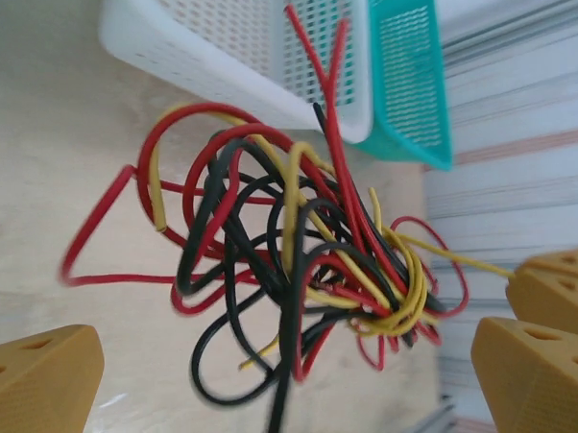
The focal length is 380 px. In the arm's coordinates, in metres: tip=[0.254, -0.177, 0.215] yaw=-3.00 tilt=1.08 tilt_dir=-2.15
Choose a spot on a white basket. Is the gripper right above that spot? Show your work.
White basket: pixel (250, 54)
Spot straight below the gripper: (12, 314)
Gap right in the picture ~ 0.168 m
Gap up in the picture ~ 0.264 m
Picture right, in the arm's axes = (cos(yaw), sin(yaw)) = (cos(-3.00), sin(-3.00)) = (-0.990, -0.141)
Picture up, in the arm's axes = (-sin(yaw), cos(yaw)) = (0.141, -0.990)
Move = gap right * picture right + gap up * picture up = 0.168 * (-0.990, -0.141) + 0.264 * (0.141, -0.990) = (-0.129, -0.285) m
Target = tip + move = (0.254, -0.177) + (-0.129, -0.285) = (0.125, -0.462) m
Length of the move = sqrt((-0.129)**2 + (-0.285)**2) = 0.313 m
Lined up (within 0.02 m)? 0.313 >= 0.02, so no
